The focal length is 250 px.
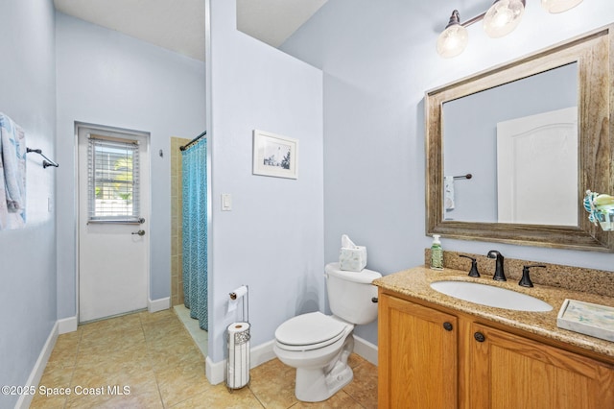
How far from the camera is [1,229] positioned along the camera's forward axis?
3.21 feet

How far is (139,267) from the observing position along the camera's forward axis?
2.91 metres

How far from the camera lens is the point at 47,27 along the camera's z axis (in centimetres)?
209

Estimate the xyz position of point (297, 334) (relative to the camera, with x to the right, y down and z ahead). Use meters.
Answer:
(-0.06, 0.79, 1.54)

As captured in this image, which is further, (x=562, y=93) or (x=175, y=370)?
(x=175, y=370)

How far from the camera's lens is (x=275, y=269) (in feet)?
6.76

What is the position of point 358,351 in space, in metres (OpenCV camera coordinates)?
(0.41, 1.18, 2.03)

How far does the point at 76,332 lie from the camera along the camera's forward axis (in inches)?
94.8

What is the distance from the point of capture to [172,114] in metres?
3.03

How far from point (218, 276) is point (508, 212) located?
177 cm

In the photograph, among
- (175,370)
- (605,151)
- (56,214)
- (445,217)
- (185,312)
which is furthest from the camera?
(185,312)

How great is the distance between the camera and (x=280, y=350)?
58.3 inches

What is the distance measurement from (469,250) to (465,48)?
1.14m

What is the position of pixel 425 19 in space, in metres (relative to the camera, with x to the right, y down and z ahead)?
(0.75, -1.17, 1.60)

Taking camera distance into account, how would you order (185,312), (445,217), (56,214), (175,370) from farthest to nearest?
(185,312)
(56,214)
(175,370)
(445,217)

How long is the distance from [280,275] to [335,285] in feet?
1.67

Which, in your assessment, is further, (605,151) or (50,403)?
(50,403)

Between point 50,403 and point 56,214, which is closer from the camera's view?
point 50,403

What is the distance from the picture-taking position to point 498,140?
1342 millimetres

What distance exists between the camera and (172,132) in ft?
9.94

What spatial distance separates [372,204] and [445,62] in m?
1.00

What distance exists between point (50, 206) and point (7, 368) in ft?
4.53

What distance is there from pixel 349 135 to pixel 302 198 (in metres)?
0.67
